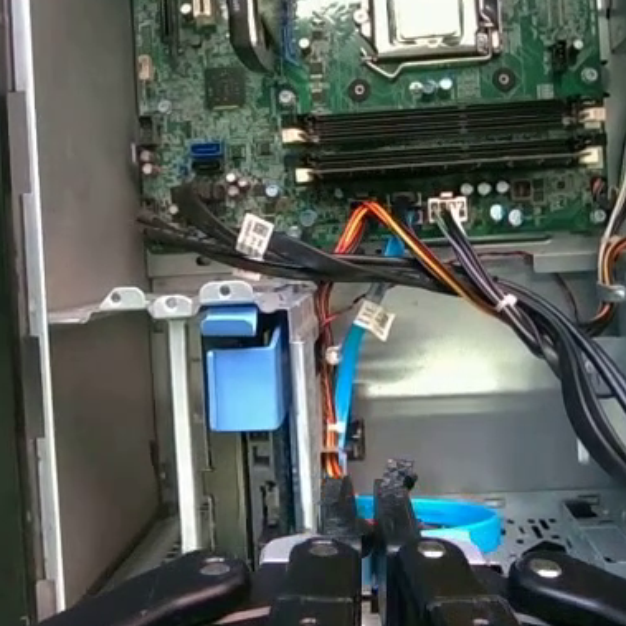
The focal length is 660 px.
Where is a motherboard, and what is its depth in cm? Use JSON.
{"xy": [367, 17], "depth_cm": 34.2}
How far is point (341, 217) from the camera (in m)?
0.345
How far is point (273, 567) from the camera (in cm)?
11.6
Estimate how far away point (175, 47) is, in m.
0.349
